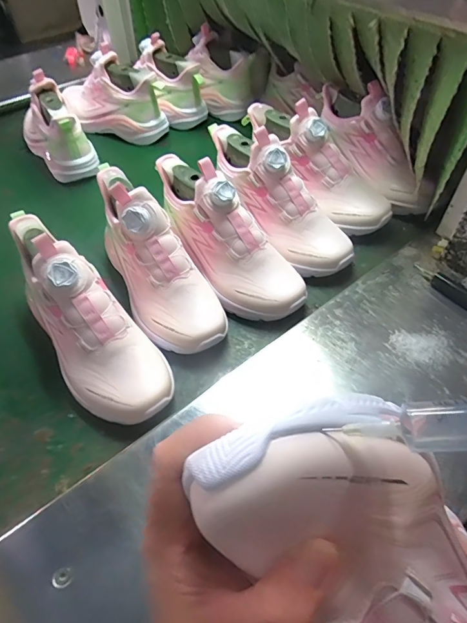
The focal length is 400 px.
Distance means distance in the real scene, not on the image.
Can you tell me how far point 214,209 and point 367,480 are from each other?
0.383 m

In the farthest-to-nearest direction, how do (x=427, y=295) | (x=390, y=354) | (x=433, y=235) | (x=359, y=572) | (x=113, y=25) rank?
(x=113, y=25) > (x=433, y=235) > (x=427, y=295) > (x=390, y=354) > (x=359, y=572)

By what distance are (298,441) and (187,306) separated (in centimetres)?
33.1

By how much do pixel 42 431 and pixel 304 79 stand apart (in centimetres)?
68.9

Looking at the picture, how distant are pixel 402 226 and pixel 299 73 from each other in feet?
1.118

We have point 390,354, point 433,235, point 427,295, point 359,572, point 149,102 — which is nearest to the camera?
point 359,572

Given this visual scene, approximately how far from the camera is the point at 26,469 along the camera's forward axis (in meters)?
0.393

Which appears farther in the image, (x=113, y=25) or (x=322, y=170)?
(x=113, y=25)

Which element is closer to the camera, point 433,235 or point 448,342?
point 448,342

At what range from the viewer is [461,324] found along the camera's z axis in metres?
0.459

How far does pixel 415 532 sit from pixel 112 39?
1027 millimetres

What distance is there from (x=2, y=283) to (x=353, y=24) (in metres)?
0.574

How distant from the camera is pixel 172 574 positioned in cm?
16.5

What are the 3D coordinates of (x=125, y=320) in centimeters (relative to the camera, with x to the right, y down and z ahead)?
(-11.5, 1.0, 42.4)

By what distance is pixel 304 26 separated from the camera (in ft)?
1.839

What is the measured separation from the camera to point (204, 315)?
45.9 centimetres

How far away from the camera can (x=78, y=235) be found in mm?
622

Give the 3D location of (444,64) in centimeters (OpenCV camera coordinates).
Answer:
(23.2, -27.2, 43.8)

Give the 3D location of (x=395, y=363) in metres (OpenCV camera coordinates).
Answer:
(0.173, 0.056, 0.427)

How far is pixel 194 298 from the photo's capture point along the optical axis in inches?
18.28

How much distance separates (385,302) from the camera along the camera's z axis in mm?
480

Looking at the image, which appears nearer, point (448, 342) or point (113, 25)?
point (448, 342)

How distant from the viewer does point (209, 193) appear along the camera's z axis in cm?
47.1
